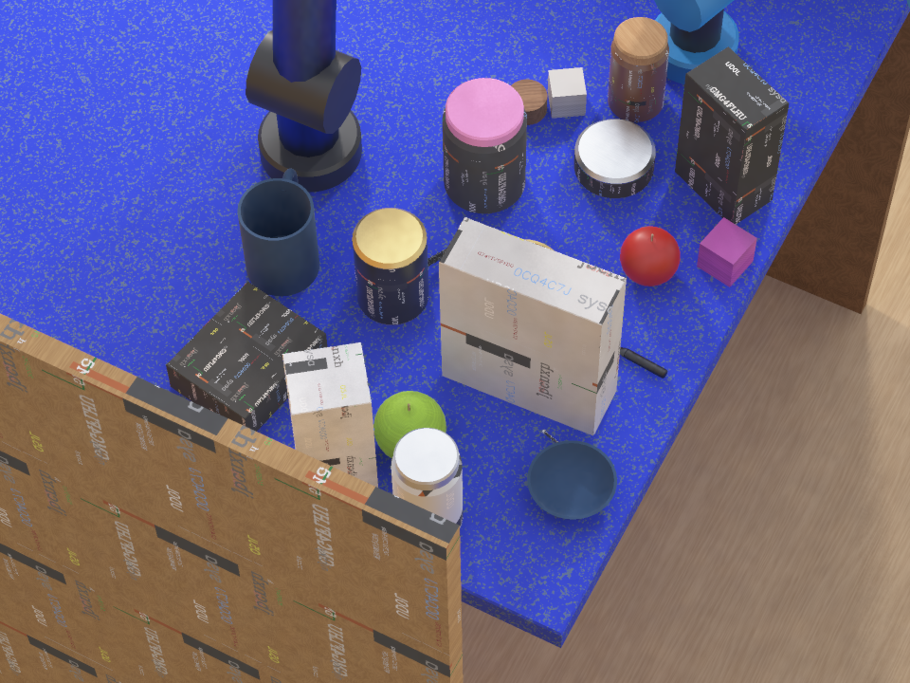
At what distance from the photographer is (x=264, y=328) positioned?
2.377m

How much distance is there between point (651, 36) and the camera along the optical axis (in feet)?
8.145

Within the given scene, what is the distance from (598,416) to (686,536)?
0.855m

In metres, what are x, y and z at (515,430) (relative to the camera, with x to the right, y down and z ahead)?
(0.060, 0.088, 2.361)

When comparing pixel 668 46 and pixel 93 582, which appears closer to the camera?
pixel 93 582

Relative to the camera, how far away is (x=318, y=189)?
2511 mm

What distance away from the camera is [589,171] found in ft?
8.163

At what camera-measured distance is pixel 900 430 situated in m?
3.244

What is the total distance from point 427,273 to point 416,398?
152mm

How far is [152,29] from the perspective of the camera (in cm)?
264.0

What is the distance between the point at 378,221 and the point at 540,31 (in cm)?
38.9

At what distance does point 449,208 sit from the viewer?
2.506 meters

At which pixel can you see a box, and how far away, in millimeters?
[730, 136], 2381 millimeters

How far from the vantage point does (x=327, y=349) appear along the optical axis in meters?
2.189

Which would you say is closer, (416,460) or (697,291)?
(416,460)

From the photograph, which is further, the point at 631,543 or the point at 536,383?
the point at 631,543

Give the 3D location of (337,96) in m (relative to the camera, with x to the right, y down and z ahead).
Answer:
(-0.119, -0.249, 2.419)

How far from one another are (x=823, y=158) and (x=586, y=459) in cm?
45.7
